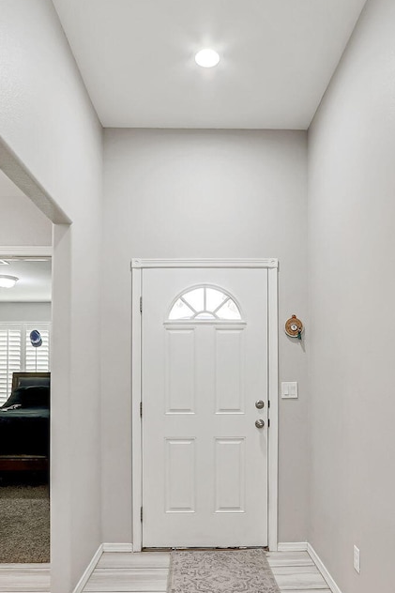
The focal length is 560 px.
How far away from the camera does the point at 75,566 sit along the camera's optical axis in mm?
2917

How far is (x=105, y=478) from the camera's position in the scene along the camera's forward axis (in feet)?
12.2

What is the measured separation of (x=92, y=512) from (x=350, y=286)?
211cm

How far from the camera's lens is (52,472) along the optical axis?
9.65 feet

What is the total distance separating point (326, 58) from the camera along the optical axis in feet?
10.3

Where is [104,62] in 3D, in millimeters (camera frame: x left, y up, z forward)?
(505, 1270, 3182)

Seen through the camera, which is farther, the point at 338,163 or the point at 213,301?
the point at 213,301

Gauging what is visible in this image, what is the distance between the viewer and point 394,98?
224 cm

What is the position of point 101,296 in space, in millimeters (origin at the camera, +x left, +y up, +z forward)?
(657, -10, 3857)

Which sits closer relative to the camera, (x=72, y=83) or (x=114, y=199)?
(x=72, y=83)

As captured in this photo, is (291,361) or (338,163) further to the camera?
(291,361)

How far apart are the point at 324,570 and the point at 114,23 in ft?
10.4

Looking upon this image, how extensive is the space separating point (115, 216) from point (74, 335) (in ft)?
3.86

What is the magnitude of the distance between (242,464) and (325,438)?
736 mm

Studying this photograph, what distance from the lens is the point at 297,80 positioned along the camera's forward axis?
3.36 meters

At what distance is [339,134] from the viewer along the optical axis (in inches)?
122

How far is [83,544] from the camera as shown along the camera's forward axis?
3.12 m

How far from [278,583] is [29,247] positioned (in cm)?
277

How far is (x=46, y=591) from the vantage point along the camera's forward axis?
3.03 meters

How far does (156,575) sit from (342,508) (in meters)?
1.23

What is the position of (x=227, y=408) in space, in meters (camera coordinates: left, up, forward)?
(-0.21, -0.78, 3.79)
